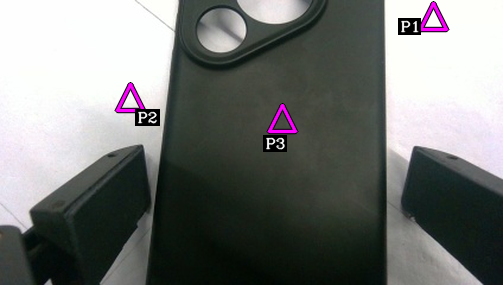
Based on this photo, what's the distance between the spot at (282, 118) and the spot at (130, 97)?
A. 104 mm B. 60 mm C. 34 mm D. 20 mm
B
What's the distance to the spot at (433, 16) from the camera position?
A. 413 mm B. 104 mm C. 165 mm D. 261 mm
B
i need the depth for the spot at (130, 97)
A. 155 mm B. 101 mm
B
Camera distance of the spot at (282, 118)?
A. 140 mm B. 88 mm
B
